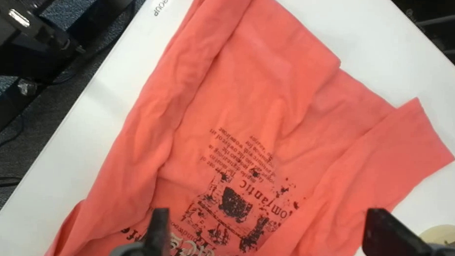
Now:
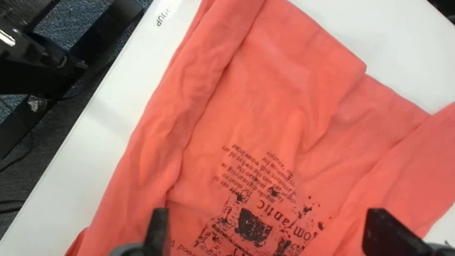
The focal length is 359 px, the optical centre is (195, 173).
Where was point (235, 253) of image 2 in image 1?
[218, 227]
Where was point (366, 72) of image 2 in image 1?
[340, 67]
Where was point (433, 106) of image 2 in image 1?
[397, 100]
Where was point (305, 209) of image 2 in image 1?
[282, 189]
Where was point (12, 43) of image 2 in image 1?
[27, 24]
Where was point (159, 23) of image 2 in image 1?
[156, 13]
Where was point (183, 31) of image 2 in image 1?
[177, 22]
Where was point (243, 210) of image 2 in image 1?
[227, 188]
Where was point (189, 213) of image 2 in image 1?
[177, 189]
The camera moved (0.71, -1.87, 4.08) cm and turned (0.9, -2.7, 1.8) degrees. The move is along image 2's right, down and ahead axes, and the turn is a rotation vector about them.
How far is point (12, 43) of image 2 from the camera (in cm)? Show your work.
Match in image 1: (27, 24)
Lens distortion: small
Without the rotation = (27, 24) rotated by (-0.9, 2.7, -1.8) degrees = (44, 38)
Parallax in x = 44 − 12 = 32 px
Pixels from centre = 44 − 195 = -151 px
Depth = (focal length × move right − pixels from centre × move ahead) ÷ parallax = (359 × 0.71 − (-151) × 4.08) ÷ 32 = (254.89 − (-616.08)) ÷ 32 = 870.97 ÷ 32 = 27.2 cm
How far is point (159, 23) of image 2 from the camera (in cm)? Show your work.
Match in image 1: (156, 13)
Lens distortion: small
Without the rotation = (156, 13) rotated by (-0.9, 2.7, -1.8) degrees = (168, 21)
Parallax in x = 168 − 159 = 9 px, too small to triangulate
Depth by eye ≈ 39.0 cm
